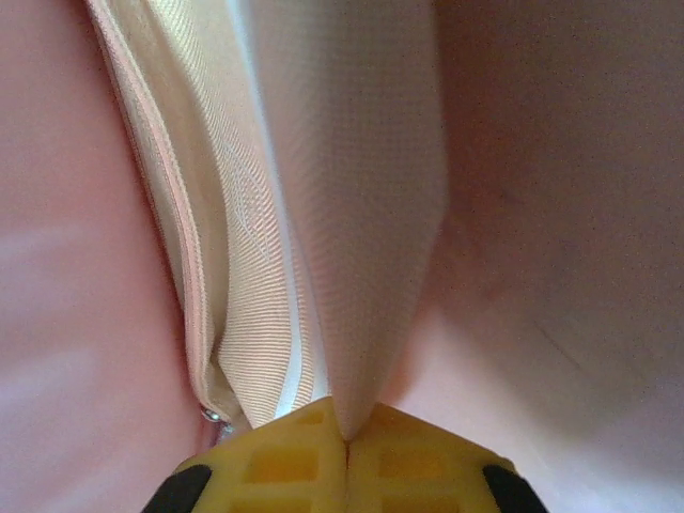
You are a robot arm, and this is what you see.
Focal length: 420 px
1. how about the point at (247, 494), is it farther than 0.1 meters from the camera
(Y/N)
N.
